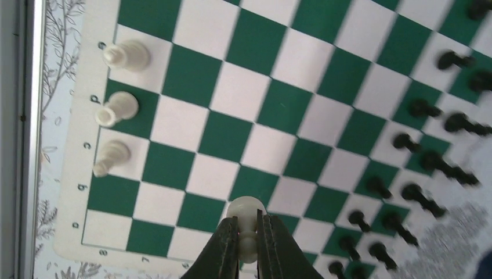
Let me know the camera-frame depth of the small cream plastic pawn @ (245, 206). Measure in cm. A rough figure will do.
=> Roughly 10 cm from the viewpoint.
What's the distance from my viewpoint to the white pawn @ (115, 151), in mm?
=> 185 mm or so.
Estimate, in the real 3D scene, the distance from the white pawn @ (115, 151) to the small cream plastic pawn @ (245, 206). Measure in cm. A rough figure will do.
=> Roughly 13 cm.
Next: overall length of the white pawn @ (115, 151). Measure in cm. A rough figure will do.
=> Maybe 3 cm.
